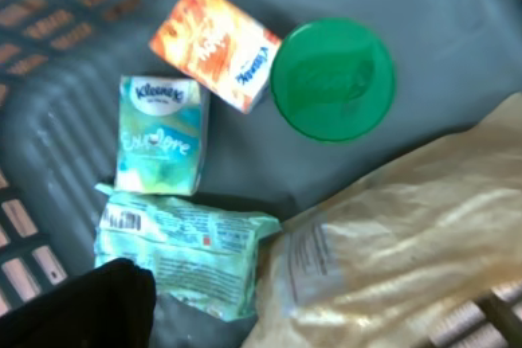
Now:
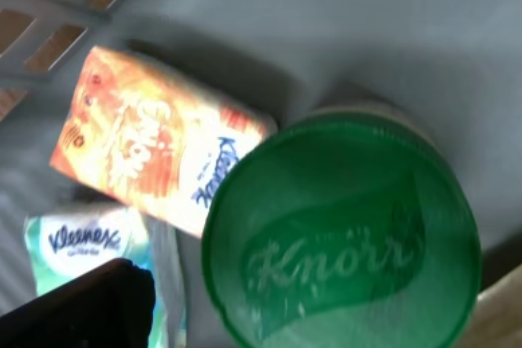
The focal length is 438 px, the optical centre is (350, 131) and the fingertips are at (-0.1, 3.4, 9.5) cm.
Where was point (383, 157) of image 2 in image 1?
[358, 36]
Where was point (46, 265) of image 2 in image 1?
[132, 105]
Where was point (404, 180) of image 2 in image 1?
[367, 48]
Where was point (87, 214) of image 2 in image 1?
[165, 79]
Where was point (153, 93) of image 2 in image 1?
[226, 13]
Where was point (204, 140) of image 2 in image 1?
[250, 46]
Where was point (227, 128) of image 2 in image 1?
[266, 41]
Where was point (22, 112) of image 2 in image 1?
[132, 14]
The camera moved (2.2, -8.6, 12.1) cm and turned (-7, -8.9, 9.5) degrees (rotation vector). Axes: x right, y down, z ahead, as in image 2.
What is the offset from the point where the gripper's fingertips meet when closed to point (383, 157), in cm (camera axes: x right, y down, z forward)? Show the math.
Same point in image 1: (358, 36)
Lens distortion: small
Without the rotation = (358, 36) rotated by (7, 8.9, -9.5) degrees = (407, -29)
Disparity in y = -29 − 157 = -186 px
Pixels from centre = -29 − 131 = -160 px
Depth = (focal length × move down − pixels from centre × move ahead) ÷ disparity = (438 × (-8.6) − (-160) × 12.1) ÷ (-186) = (-3766.8 − (-1936)) ÷ (-186) = -1830.8 ÷ (-186) = 9.8 cm
Right of the camera = (x − centre x) × depth ÷ focal length = (383 − 350) × 9.8 ÷ 438 = 0.7 cm
Down from the camera = (y − centre y) × depth ÷ focal length = (157 − 131) × 9.8 ÷ 438 = 0.6 cm
Offset = (right, down, depth) − fingertips = (0.7, 0.6, 9.8) − (-0.1, 3.4, 9.5) = (0.8, -2.8, 0.3) cm
Between the fingers? no
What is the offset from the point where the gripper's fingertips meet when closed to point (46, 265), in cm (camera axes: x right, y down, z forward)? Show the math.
Same point in image 1: (132, 105)
Lens distortion: small
Without the rotation = (132, 105) rotated by (7, 8.9, -9.5) degrees = (204, 83)
Disparity in y = 83 − 265 = -182 px
Pixels from centre = 83 − 131 = -48 px
Depth = (focal length × move down − pixels from centre × move ahead) ÷ disparity = (438 × (-8.6) − (-48) × 12.1) ÷ (-182) = (-3766.8 − (-580.8)) ÷ (-182) = -3186 ÷ (-182) = 17.5 cm
Right of the camera ≈ -12.3 cm
Down from the camera ≈ 5.4 cm
Offset = (right, down, depth) − fingertips = (-12.3, 5.4, 17.5) − (-0.1, 3.4, 9.5) = (-12.2, 2.0, 8.0) cm
Between the fingers? no
